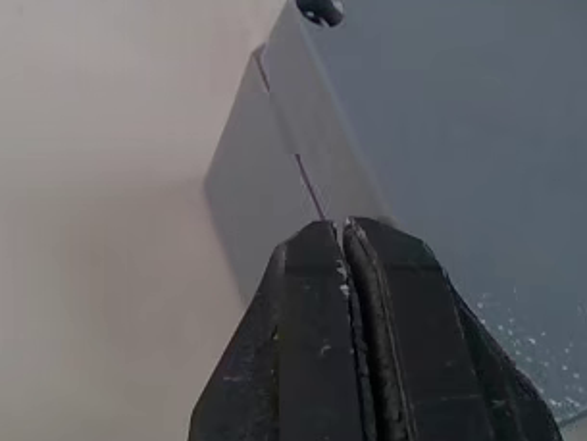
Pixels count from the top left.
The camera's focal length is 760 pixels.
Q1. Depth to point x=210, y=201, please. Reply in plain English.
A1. Point x=210, y=201 is at a depth of 15.5 centimeters.

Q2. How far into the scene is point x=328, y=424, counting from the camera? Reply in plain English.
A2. The distance from the camera to point x=328, y=424 is 6.2 centimeters.

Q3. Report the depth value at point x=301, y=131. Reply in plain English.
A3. The z-distance from the camera to point x=301, y=131 is 12.0 centimeters.

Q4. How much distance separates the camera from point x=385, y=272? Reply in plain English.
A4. The image puts point x=385, y=272 at a depth of 8.1 centimeters.

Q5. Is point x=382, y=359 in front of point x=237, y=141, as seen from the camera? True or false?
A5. True

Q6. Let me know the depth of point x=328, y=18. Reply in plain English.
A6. In camera coordinates, point x=328, y=18 has a depth of 12.1 centimeters.

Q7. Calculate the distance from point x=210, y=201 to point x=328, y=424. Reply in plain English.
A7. The actual distance between point x=210, y=201 and point x=328, y=424 is close to 9.8 centimeters.

